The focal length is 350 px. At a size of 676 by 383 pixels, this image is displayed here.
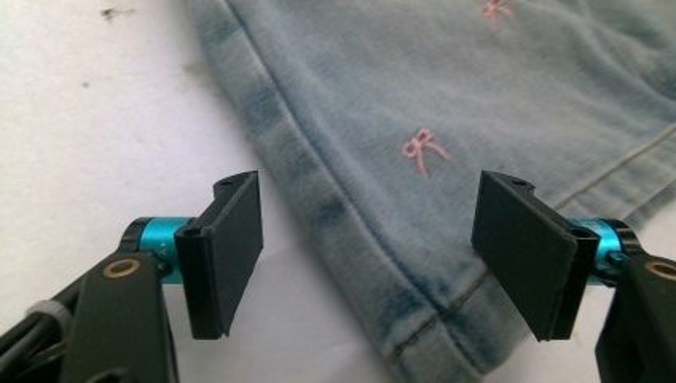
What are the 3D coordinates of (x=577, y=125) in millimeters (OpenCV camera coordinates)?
(113, -31, 162)

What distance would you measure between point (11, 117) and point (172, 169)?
0.06 metres

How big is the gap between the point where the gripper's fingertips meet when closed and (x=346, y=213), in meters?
0.02

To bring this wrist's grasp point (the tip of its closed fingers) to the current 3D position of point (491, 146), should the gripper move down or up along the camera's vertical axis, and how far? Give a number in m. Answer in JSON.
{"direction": "up", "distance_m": 0.025}

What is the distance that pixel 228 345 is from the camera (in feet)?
0.32

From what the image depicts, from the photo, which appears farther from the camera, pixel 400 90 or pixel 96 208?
pixel 400 90

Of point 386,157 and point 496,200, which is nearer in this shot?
point 496,200

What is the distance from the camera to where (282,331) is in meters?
0.10

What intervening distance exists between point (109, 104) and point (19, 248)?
0.189 feet

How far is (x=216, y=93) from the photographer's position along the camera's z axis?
0.14 m

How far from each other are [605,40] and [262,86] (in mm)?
194

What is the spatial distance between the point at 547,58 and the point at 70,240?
22.0cm

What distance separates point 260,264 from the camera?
4.28 inches

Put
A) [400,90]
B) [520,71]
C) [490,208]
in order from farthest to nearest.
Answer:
[520,71] → [400,90] → [490,208]

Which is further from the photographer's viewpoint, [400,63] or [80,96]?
[400,63]

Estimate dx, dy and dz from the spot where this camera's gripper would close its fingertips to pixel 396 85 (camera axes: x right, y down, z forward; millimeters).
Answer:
(15, -51, 30)

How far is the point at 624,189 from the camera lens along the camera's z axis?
13.9cm

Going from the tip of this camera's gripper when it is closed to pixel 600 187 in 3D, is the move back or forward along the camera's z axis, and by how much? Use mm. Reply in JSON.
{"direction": "forward", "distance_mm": 22}

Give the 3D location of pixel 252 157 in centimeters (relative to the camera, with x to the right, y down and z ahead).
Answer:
(-2.9, -1.1, 11.7)

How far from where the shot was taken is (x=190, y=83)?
0.14 meters

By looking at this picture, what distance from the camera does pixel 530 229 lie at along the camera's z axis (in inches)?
3.06

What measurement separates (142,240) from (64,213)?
2.23 inches

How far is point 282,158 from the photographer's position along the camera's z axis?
4.03 inches

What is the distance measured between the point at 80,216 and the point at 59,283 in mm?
21

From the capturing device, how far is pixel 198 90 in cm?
13.9

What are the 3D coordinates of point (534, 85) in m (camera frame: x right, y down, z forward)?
(0.097, -0.052, 0.170)

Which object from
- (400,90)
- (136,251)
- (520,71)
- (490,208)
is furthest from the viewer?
(520,71)
